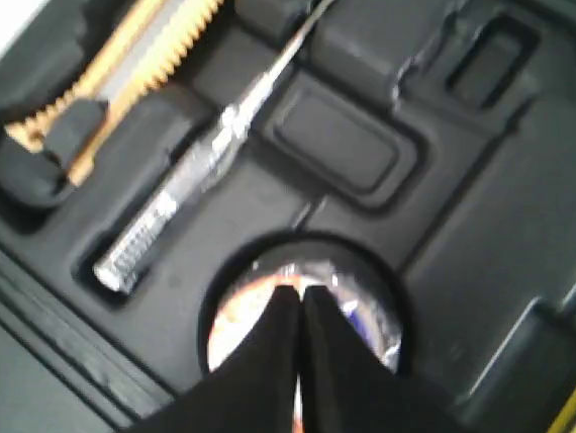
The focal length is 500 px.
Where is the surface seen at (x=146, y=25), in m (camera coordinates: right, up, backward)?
(-0.051, 0.068, -0.177)

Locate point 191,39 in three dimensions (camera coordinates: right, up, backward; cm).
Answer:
(-3.5, 6.3, -17.7)

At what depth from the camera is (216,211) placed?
0.158 meters

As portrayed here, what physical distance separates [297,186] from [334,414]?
0.325 ft

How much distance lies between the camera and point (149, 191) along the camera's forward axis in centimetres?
16.1

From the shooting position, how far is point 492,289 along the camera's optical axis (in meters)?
0.146

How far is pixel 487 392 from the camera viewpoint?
0.145 meters

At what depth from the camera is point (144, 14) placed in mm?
177

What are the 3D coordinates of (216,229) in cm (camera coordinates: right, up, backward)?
(-2.2, -0.4, -15.7)

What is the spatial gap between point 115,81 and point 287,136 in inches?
2.54

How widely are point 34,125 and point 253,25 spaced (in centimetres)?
8.5

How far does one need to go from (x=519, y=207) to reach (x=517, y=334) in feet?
0.120

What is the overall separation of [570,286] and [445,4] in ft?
0.313

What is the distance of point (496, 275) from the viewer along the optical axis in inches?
5.76

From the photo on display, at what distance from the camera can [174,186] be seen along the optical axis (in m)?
0.160

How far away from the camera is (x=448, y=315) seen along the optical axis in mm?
146

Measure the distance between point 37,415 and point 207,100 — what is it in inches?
4.39

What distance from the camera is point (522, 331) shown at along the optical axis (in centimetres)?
14.5
